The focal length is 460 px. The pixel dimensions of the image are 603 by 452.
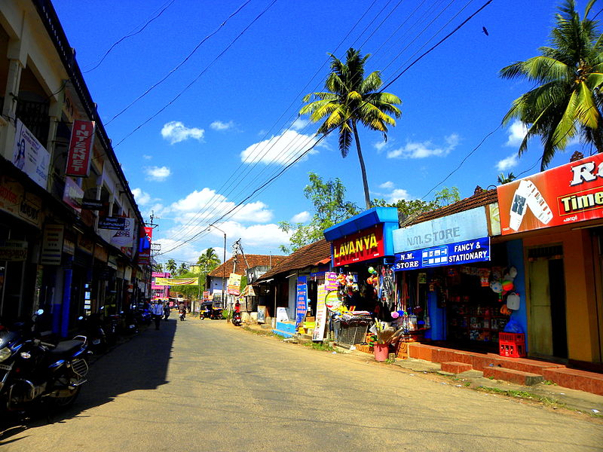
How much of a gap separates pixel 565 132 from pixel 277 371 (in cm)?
1698

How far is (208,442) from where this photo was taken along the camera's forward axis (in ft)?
17.3

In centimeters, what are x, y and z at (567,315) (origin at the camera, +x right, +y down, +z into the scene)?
(589, 198, 1023)

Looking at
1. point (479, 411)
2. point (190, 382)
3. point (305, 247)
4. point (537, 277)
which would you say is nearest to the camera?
point (479, 411)

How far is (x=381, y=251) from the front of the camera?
51.4 ft

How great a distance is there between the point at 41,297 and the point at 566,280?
15294mm

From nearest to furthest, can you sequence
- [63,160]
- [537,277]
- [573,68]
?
[537,277] < [63,160] < [573,68]

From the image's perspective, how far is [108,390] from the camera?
8.47 metres

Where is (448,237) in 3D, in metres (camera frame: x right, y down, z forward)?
(4.07, 0.32, 12.80)

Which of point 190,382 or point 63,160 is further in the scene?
point 63,160

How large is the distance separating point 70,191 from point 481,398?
1317cm

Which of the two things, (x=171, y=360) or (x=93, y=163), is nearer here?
(x=171, y=360)

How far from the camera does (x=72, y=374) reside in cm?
675

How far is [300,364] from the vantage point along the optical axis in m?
12.7

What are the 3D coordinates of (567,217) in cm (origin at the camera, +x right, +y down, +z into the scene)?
(532, -17, 923)

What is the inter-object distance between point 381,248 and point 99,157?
1258 cm

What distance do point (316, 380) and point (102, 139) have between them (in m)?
13.5

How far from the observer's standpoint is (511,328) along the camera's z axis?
448 inches

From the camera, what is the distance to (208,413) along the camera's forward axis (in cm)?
668

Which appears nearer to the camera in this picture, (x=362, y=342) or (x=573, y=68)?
(x=362, y=342)

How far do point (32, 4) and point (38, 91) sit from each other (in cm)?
361

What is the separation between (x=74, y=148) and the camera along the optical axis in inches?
542

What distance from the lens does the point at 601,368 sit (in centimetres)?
938
